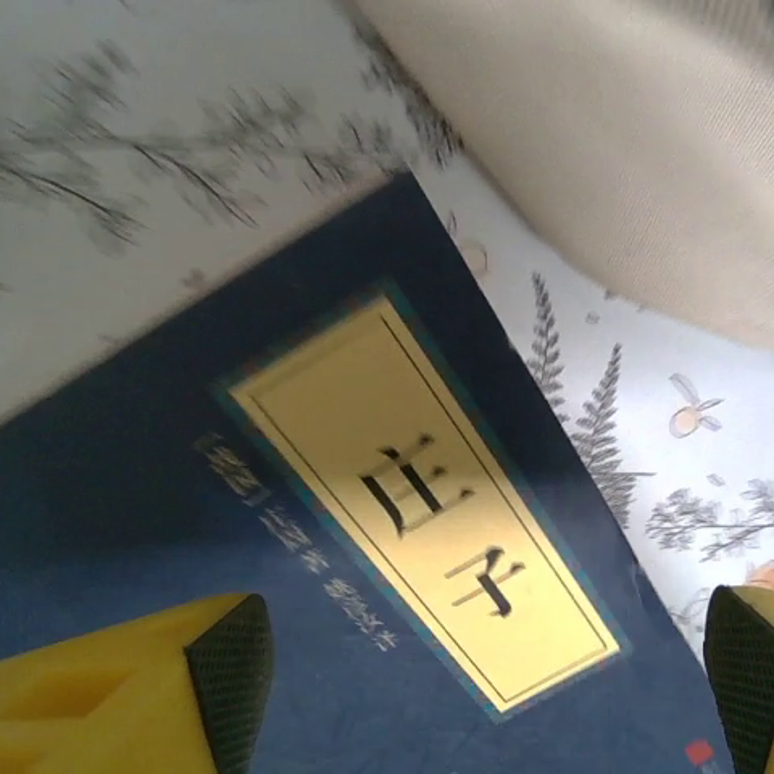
The end effector points straight at the blue book at (149, 532) after shifting 0.058 m left and 0.003 m up.
In camera coordinates, the blue book at (149, 532) has a depth of 0.106 m.
